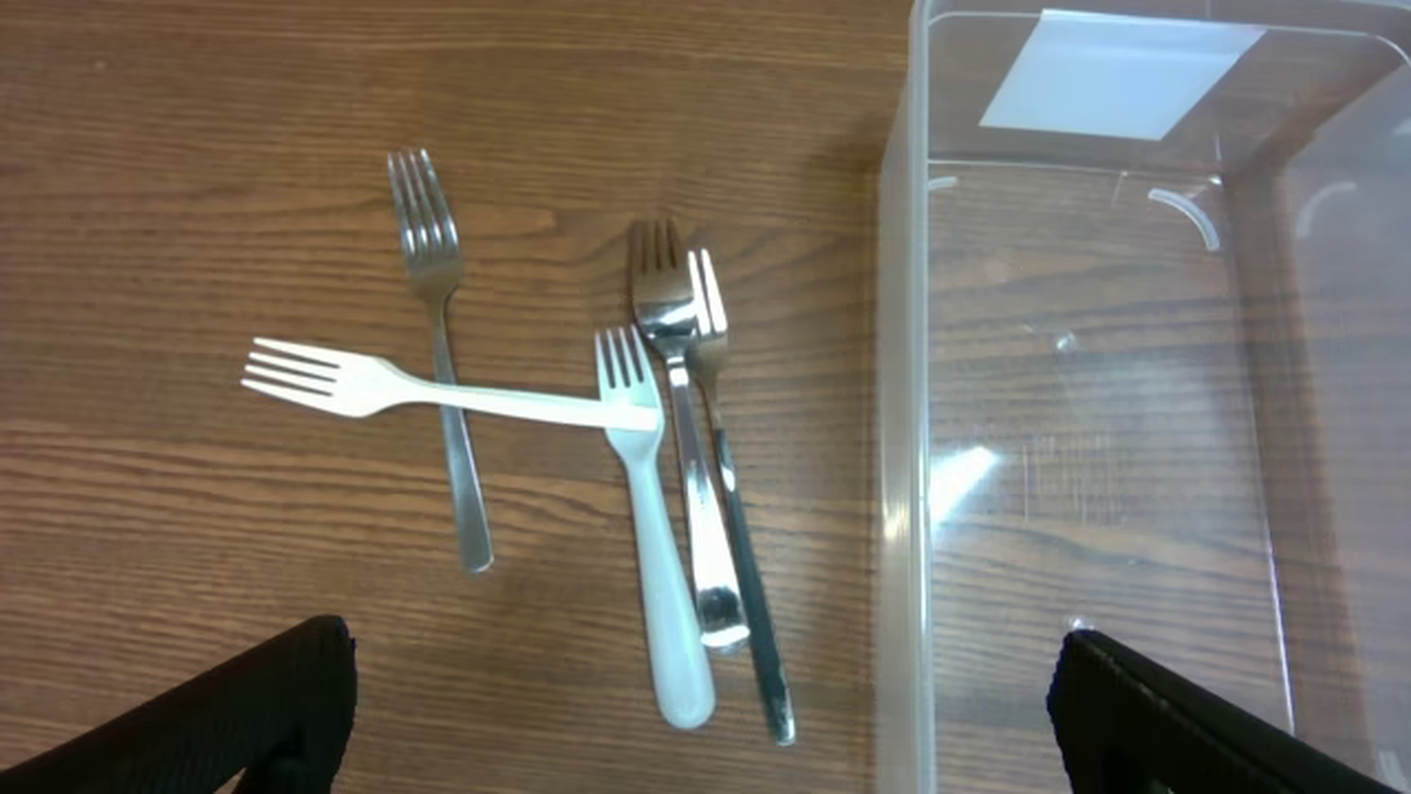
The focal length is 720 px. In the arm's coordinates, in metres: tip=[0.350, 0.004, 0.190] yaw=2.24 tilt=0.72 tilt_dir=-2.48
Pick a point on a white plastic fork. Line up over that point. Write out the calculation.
White plastic fork: at (349, 384)
Going straight down, the gripper lands at: (700, 611)
Error right in the picture ≈ -0.152 m
Error up in the picture ≈ 0.092 m
Picture right, in the arm's axes = (cos(yaw), sin(yaw)) = (cos(2.24), sin(2.24)) = (-0.620, 0.784)
Picture up, in the arm's axes = (-sin(yaw), cos(yaw)) = (-0.784, -0.620)
Move = error right × picture right + error up × picture up = -0.152 × (-0.620, 0.784) + 0.092 × (-0.784, -0.620) = (0.022, -0.176) m
New position = tip + move = (0.350, 0.004) + (0.022, -0.176) = (0.372, -0.172) m
Distance to move = √(0.022² + (-0.176)²) = 0.177 m
Lined up already (within 0.02 m)? 0.177 ≥ 0.02, so no
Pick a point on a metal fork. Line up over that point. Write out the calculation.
Metal fork: at (664, 298)
Going straight down, the gripper lands at: (700, 611)
Error right in the picture ≈ -0.016 m
Error up in the picture ≈ 0.129 m
Picture right, in the arm's axes = (cos(yaw), sin(yaw)) = (cos(2.24), sin(2.24)) = (-0.620, 0.784)
Picture up, in the arm's axes = (-sin(yaw), cos(yaw)) = (-0.784, -0.620)
Move = error right × picture right + error up × picture up = -0.016 × (-0.620, 0.784) + 0.129 × (-0.784, -0.620) = (-0.091, -0.093) m
New position = tip + move = (0.350, 0.004) + (-0.091, -0.093) = (0.259, -0.089) m
Distance to move = √((-0.091)² + (-0.093)²) = 0.130 m
Lined up already (within 0.02 m)? 0.130 ≥ 0.02, so no
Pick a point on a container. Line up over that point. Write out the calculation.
Container: at (1143, 217)
Going straight down, the gripper lands at: (700, 611)
Error right in the picture ≈ 0.202 m
Error up in the picture ≈ 0.175 m
Picture right, in the arm's axes = (cos(yaw), sin(yaw)) = (cos(2.24), sin(2.24)) = (-0.620, 0.784)
Picture up, in the arm's axes = (-sin(yaw), cos(yaw)) = (-0.784, -0.620)
Move = error right × picture right + error up × picture up = 0.202 × (-0.620, 0.784) + 0.175 × (-0.784, -0.620) = (-0.262, 0.050) m
New position = tip + move = (0.350, 0.004) + (-0.262, 0.050) = (0.088, 0.054) m
Distance to move = √((-0.262)² + 0.050²) = 0.267 m
Lined up already (within 0.02 m)? 0.267 ≥ 0.02, so no
